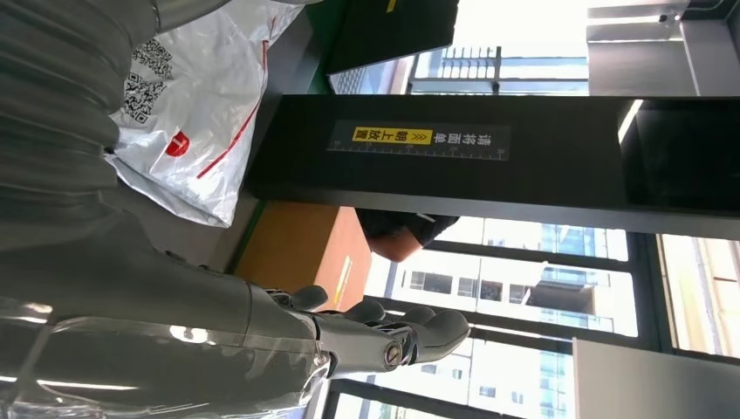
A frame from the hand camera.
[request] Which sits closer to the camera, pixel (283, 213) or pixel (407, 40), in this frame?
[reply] pixel (283, 213)
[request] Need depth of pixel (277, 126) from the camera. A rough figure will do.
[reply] 49 cm
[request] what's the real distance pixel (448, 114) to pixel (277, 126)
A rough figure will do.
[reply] 22 cm
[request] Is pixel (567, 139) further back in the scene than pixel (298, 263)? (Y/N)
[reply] N
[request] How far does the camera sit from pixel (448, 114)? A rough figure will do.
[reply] 45 cm
